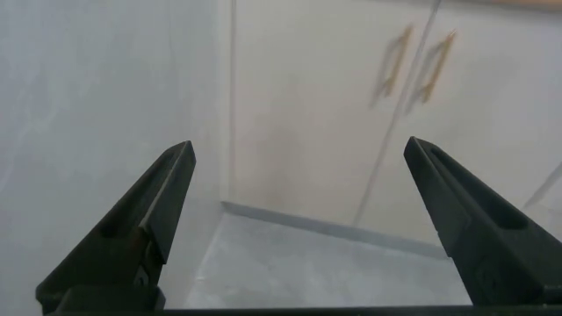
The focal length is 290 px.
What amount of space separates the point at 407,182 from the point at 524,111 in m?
0.291

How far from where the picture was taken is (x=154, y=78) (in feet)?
1.543

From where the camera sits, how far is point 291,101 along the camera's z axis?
2.248ft

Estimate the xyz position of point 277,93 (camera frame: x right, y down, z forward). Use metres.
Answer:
(-0.006, -0.161, 0.680)

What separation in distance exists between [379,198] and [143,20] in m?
0.695

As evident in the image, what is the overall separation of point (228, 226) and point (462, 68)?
0.780m

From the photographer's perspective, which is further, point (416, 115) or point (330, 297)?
point (330, 297)

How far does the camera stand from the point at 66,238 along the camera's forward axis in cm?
35.7

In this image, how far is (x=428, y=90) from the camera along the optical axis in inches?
24.33

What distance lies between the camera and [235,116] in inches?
28.88

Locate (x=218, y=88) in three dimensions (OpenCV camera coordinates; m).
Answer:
(-0.148, -0.178, 0.696)

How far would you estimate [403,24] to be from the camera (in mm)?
555

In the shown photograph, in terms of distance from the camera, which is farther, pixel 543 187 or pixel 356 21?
pixel 543 187

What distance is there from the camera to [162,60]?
481mm

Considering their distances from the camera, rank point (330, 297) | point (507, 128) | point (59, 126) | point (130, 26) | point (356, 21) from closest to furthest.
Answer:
point (59, 126) → point (130, 26) → point (356, 21) → point (507, 128) → point (330, 297)

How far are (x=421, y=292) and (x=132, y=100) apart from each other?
0.919 meters

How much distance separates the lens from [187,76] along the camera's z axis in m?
0.563
